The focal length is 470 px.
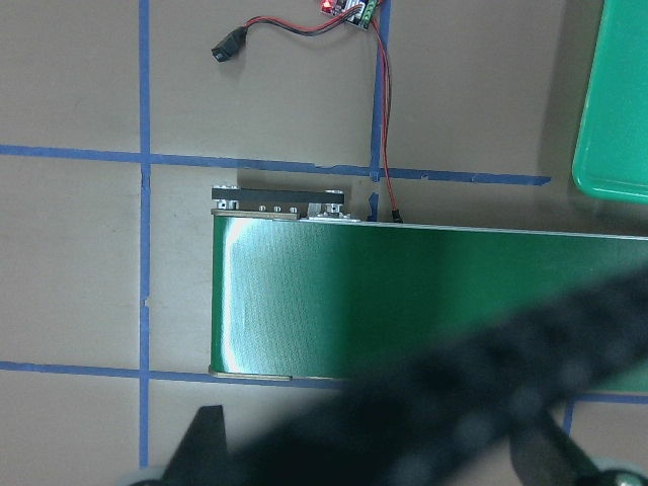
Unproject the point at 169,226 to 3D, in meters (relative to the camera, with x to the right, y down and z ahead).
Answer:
(-0.167, -0.020, 0.498)

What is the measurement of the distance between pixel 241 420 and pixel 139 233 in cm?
23.7

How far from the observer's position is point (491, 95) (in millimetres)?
479

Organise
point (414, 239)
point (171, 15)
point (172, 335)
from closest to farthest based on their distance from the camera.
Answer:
point (414, 239) < point (171, 15) < point (172, 335)

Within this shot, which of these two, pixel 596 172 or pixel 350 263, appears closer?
pixel 350 263

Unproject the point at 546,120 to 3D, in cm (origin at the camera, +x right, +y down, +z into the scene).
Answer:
(22.6, -12.8, 48.3)

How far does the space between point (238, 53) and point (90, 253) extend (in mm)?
262

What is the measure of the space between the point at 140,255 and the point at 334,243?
0.220m

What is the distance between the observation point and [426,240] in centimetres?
42.7

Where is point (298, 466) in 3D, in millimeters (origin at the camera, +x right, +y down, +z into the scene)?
(-9, 70, 149)

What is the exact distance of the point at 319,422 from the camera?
0.565 ft

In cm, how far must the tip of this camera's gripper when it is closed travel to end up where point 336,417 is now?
1.4

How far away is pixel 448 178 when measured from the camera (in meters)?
0.491

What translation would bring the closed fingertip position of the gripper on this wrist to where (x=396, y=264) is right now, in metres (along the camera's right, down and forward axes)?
(0.051, -0.039, 0.270)

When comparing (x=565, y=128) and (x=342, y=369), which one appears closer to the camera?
(x=342, y=369)

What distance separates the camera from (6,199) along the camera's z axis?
1.621ft

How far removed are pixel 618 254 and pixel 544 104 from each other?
0.547 feet

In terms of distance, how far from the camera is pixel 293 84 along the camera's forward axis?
477 mm

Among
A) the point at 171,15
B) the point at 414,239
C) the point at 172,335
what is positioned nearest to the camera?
the point at 414,239

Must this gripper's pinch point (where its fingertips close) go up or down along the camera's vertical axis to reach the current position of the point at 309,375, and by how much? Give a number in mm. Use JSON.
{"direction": "down", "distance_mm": 66}

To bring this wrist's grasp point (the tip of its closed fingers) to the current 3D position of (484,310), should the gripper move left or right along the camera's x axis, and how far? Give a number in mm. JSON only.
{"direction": "right", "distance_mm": 134}

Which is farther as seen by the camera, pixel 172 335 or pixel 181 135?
pixel 172 335

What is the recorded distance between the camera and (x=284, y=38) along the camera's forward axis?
47.0 cm

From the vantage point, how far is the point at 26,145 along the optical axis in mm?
486

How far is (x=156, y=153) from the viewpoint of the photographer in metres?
0.487

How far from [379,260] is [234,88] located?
0.229 m

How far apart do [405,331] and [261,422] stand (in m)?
0.206
